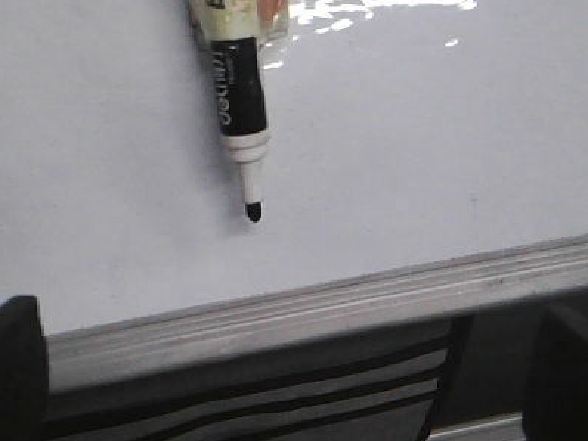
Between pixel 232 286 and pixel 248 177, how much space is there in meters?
0.049

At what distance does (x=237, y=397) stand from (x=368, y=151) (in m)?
0.205

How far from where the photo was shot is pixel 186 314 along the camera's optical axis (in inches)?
10.00

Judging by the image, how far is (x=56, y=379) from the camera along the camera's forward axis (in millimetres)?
252

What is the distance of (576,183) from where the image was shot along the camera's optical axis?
0.258m

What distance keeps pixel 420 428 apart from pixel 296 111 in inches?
14.54

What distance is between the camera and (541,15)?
236 millimetres

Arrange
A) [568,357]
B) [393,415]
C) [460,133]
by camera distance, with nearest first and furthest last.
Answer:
[568,357]
[460,133]
[393,415]

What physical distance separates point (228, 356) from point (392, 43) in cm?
12.0

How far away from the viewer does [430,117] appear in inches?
9.54

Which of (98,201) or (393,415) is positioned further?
(393,415)

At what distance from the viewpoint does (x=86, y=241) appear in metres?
0.240

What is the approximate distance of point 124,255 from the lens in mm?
244

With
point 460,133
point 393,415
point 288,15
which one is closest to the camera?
point 288,15

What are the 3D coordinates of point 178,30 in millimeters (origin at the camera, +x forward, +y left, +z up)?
(222, 36, 59)

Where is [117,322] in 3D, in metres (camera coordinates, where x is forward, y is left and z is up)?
(0.252, 0.060, -0.034)

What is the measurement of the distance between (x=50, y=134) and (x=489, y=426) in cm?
51.8

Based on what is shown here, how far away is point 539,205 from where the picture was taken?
0.850 ft

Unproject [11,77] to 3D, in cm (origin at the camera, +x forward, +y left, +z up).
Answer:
(21.9, 8.6, 4.4)

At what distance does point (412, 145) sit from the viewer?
245 millimetres

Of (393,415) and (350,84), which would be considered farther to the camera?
(393,415)

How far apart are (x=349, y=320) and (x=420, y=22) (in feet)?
0.345

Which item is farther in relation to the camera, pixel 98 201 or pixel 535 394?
pixel 98 201
